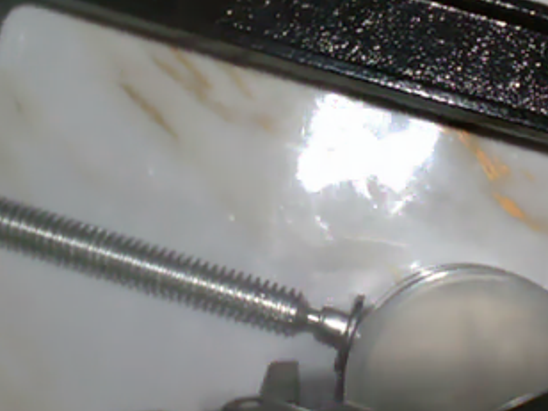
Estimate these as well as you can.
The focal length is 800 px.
depth at the marbled counter near (x=194, y=386) ... 28 cm.
distance from camera to the spot at pixel (x=200, y=57) ... 29 cm.
the spot at pixel (x=395, y=178) depth value ... 28 cm.
the spot at pixel (x=77, y=289) distance to camera ... 29 cm.
distance from camera to the spot at pixel (x=139, y=265) ... 28 cm.
the spot at pixel (x=253, y=143) depth (from camera) ... 29 cm.
real distance the spot at pixel (x=200, y=57) to the marbled counter near (x=194, y=386) ... 12 cm.
